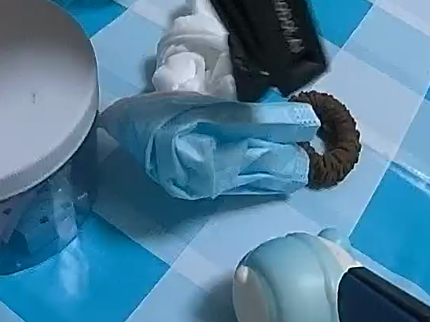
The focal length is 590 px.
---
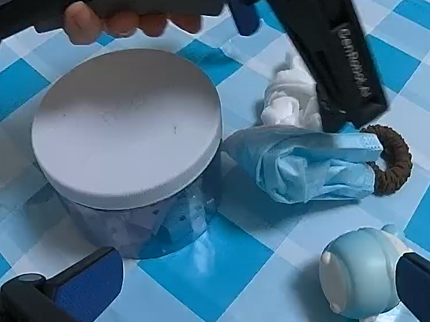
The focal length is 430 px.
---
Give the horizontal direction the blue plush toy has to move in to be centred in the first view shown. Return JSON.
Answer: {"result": "left"}
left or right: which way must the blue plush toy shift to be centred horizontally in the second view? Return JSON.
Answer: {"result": "left"}
